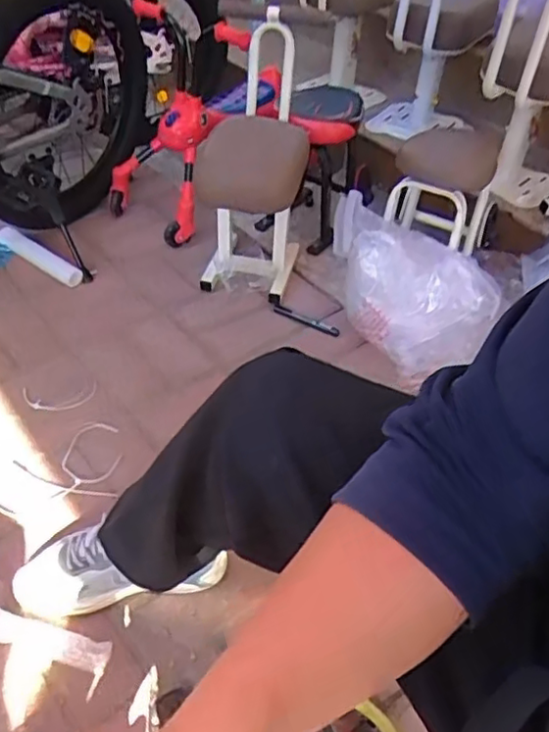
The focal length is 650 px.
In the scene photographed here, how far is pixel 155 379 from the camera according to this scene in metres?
1.170

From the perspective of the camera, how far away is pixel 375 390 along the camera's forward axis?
53.6cm

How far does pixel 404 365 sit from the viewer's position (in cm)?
115.7

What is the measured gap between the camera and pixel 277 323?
1.262 metres

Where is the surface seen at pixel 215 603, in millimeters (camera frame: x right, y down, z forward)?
(-80, 321, 870)

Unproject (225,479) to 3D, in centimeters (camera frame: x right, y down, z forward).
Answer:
(-3.9, 9.1, 51.9)

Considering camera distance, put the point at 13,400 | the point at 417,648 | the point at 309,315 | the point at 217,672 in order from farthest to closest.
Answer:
the point at 309,315, the point at 13,400, the point at 417,648, the point at 217,672

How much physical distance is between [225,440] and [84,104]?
100.1 centimetres

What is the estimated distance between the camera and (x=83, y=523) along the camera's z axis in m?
0.939

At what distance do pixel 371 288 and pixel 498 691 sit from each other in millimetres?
860

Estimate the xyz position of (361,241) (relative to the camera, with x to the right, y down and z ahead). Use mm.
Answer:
(153, -220, 1173)

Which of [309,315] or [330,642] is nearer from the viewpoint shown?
[330,642]

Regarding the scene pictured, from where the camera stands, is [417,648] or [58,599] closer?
[417,648]

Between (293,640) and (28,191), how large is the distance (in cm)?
108.1

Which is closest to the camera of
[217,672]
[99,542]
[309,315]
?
[217,672]

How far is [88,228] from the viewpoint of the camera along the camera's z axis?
1442mm

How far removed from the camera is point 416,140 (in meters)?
1.234

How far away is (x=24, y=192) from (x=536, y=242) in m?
1.044

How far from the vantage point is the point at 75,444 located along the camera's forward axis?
102.9 cm

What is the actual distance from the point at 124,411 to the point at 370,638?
31.44 inches

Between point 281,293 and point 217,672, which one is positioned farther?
point 281,293

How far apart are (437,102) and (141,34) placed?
68.1 cm

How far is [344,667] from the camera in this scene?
0.356m
